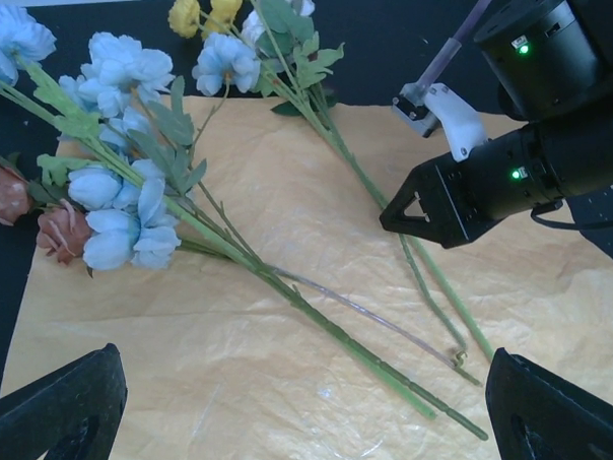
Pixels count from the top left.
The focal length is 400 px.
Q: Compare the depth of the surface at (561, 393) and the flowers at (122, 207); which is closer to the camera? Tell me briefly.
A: The surface at (561, 393), it seems.
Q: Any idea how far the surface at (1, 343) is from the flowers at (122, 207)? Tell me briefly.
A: Straight line: 0.130 m.
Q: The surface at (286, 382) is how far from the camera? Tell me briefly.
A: 0.305 m.
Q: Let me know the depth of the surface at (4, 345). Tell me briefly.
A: Roughly 0.285 m from the viewpoint.
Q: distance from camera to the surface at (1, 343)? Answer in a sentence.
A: I'd say 0.285 m.
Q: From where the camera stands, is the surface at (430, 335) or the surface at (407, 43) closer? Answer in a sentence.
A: The surface at (430, 335) is closer to the camera.
